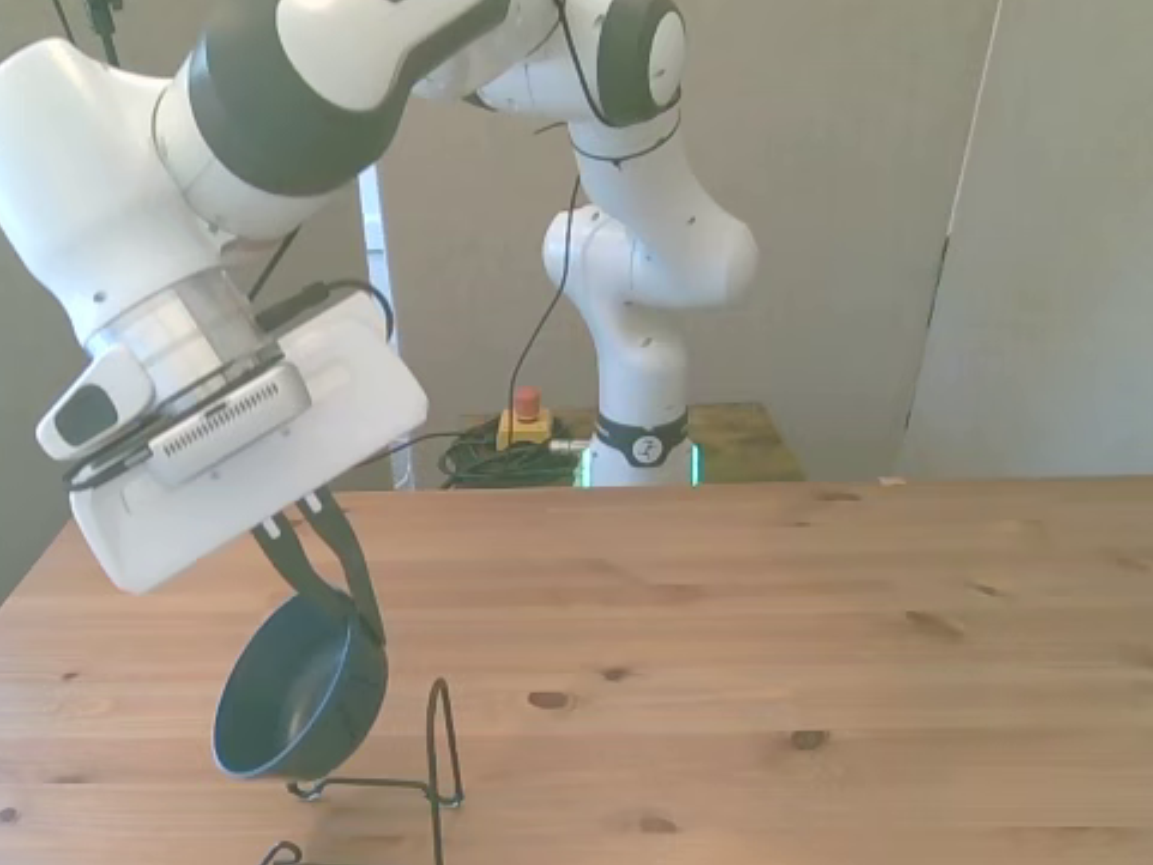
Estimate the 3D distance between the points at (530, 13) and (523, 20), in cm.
0.7
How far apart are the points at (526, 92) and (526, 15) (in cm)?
12.3
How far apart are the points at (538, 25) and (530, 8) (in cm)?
2.3
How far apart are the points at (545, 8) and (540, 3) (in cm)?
1.1
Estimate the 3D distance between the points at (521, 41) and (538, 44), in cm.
7.4
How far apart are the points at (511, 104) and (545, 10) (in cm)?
13.0
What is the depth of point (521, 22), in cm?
67.0
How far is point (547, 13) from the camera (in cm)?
68.9
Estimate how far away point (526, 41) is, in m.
0.680
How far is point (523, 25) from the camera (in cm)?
67.1
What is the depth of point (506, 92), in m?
0.798
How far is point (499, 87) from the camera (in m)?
0.797
